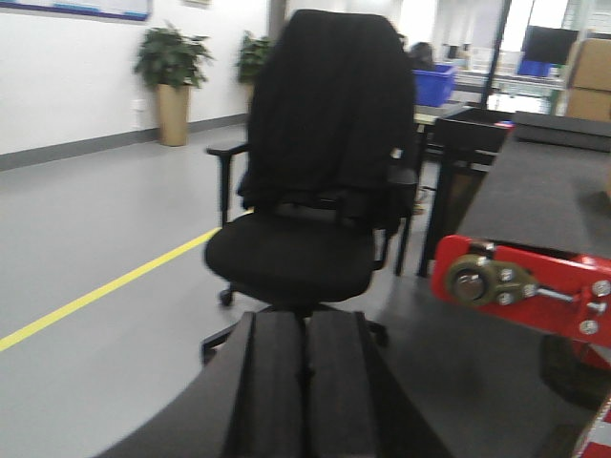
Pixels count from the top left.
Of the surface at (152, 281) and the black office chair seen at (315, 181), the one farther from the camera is the surface at (152, 281).
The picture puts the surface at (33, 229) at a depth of two hundred fifty-one centimetres.
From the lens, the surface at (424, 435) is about seven centimetres away.
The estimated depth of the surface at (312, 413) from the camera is eight centimetres.
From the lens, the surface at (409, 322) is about one hundred ninety centimetres away.
